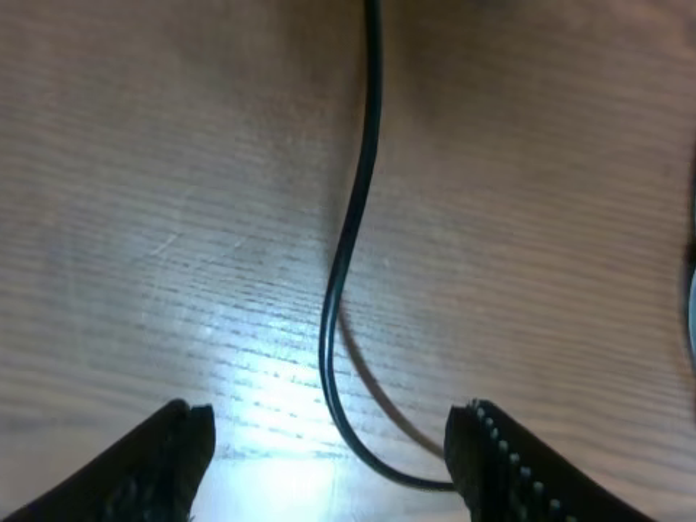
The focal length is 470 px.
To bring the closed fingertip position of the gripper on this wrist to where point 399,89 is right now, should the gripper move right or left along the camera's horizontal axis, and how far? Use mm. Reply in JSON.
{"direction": "right", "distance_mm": 22}

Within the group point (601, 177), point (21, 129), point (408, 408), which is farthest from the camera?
point (408, 408)

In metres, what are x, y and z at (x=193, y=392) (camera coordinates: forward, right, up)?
(0.189, -0.063, -0.053)

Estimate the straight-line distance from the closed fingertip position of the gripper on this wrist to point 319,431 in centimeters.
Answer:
11.2

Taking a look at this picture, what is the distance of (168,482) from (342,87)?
0.416 ft

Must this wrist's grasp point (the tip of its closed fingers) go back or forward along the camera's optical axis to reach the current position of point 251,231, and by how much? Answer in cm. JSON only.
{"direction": "forward", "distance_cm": 7.5}

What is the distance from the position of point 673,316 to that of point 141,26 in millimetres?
227

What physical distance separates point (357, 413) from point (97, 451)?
11.1 cm

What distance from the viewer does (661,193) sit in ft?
0.586

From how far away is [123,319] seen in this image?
17.7 centimetres

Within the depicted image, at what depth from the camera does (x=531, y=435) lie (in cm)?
7.9

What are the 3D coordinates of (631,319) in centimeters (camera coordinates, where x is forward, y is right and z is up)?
(19.4, 11.5, -2.4)

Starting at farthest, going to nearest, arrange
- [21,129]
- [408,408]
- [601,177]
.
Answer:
1. [408,408]
2. [601,177]
3. [21,129]

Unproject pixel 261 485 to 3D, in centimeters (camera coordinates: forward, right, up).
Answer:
(20.7, -3.8, -9.9)

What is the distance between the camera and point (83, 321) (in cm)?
17.6

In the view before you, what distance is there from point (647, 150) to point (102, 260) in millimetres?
202

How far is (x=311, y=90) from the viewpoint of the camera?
0.157 metres

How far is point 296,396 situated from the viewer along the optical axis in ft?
0.635

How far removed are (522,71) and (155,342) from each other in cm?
16.6

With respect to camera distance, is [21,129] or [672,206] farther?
[672,206]

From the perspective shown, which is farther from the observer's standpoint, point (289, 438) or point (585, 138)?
point (289, 438)

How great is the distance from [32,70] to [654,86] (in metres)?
0.209

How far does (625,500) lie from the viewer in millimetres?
225

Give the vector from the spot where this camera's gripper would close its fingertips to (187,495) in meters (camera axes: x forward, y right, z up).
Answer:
(-0.001, -0.028, -0.014)

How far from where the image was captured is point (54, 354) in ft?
0.588

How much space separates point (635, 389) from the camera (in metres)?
0.205

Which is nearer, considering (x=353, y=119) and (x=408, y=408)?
(x=353, y=119)
